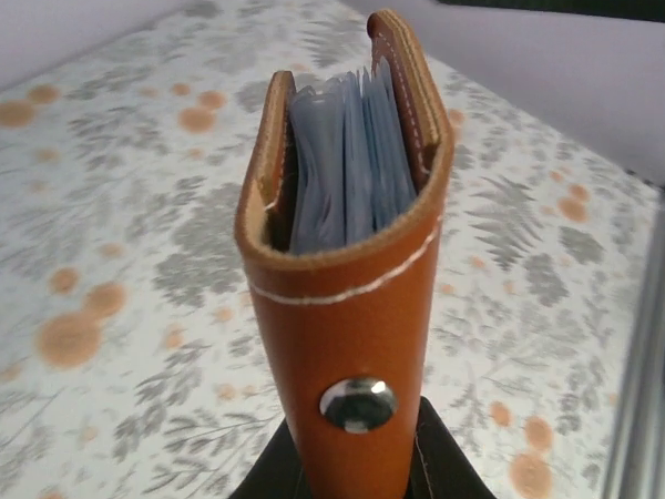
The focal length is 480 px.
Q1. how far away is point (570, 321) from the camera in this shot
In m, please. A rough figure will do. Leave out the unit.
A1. 0.51

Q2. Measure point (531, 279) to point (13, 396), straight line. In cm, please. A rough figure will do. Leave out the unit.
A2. 50

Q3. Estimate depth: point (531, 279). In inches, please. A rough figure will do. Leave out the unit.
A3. 21

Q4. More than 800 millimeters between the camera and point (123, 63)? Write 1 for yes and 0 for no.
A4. 0

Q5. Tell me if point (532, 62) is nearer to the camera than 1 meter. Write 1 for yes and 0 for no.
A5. 1

